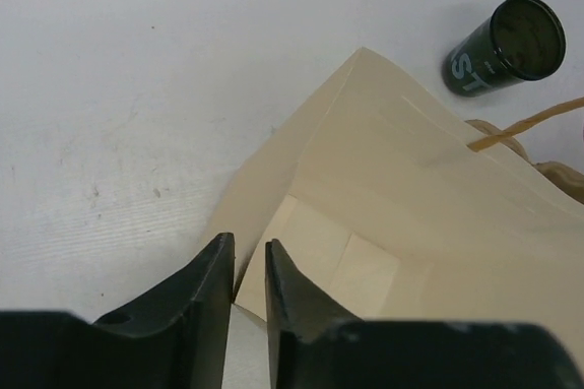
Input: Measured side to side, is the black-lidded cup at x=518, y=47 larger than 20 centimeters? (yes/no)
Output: no
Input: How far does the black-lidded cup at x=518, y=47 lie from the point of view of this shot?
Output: It's 16.9 inches away.
